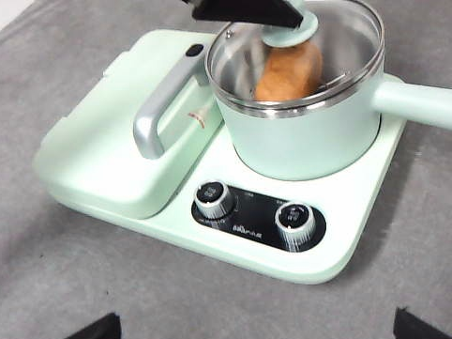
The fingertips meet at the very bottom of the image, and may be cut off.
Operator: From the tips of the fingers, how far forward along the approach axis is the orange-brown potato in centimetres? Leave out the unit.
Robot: 29.0
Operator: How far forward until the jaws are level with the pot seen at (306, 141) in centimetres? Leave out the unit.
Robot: 25.6
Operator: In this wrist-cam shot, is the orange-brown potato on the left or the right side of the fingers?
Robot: right
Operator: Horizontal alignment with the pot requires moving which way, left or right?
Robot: right
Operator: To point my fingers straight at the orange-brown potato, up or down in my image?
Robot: up
